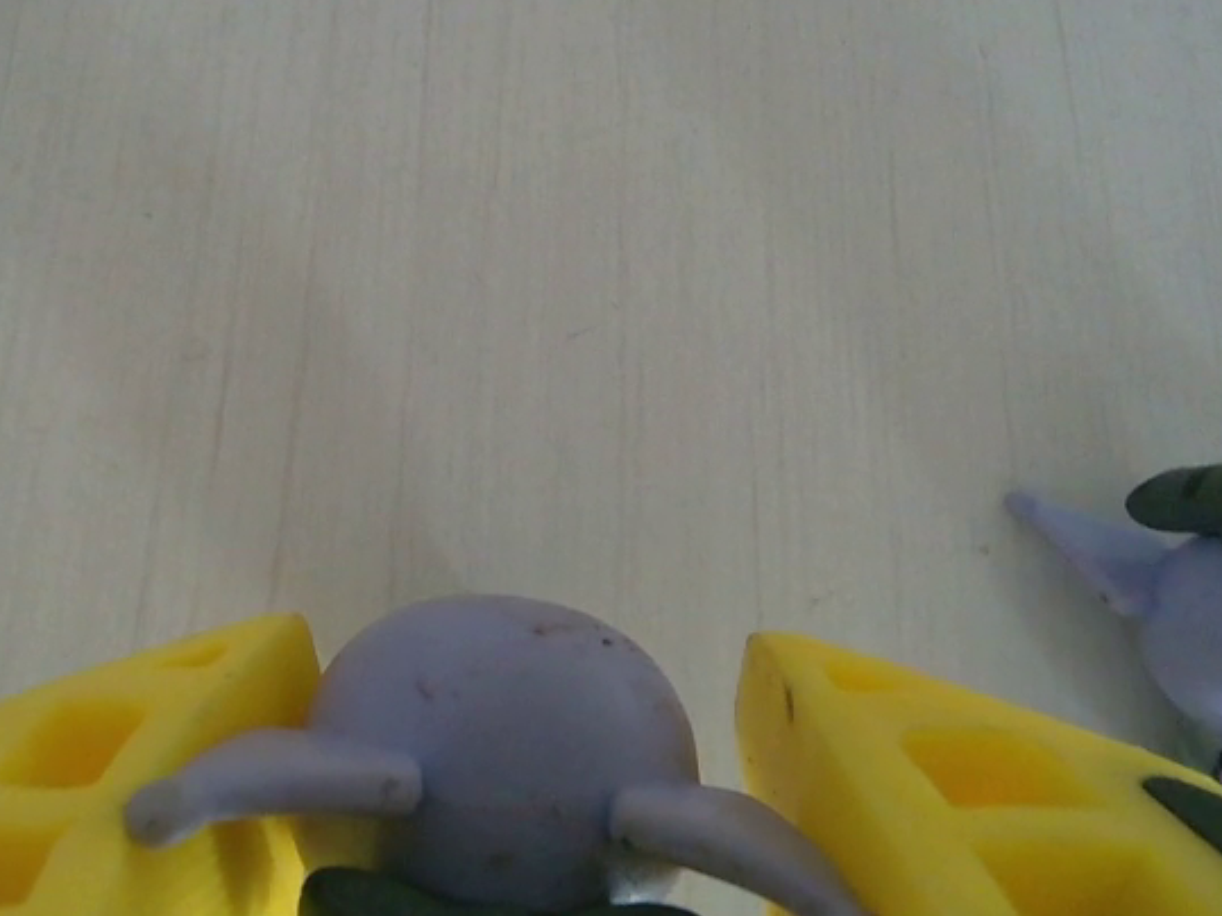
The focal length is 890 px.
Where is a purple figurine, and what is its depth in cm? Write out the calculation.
Pixel: (497, 733)
Opposite edges: (502, 903), (542, 602)
Apparent size = √((542 - 502)² + (903 - 602)²) = 304 px
Physical size ≈ 2.5 cm
Distance from the camera = focal length × physical size / apparent size = 890 × 2.5 / 304 = 7.3 cm
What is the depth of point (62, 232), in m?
0.13
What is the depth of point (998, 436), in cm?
13.7
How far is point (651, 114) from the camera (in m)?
0.14
